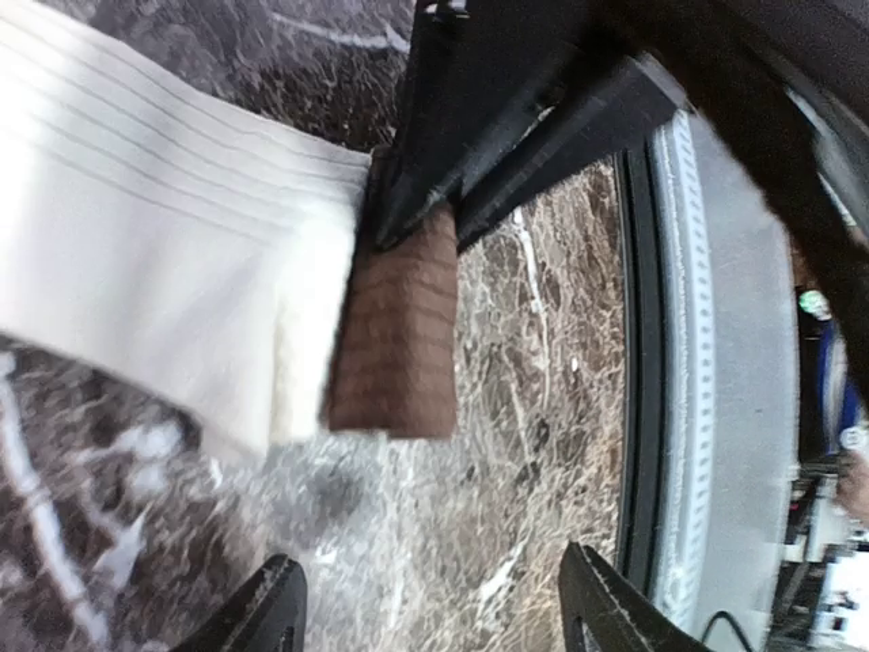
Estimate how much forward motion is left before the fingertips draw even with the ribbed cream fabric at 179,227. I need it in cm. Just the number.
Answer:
3.7
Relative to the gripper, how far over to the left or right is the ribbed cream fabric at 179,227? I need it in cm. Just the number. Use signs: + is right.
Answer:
-6.0
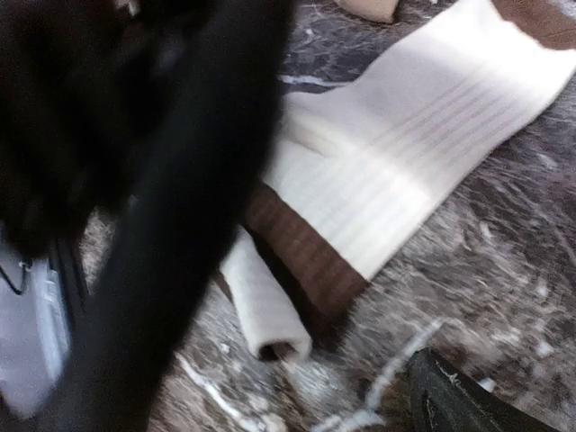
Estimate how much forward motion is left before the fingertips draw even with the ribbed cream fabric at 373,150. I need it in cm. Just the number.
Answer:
6.8
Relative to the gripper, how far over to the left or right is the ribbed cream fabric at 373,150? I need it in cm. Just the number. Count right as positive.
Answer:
4.1
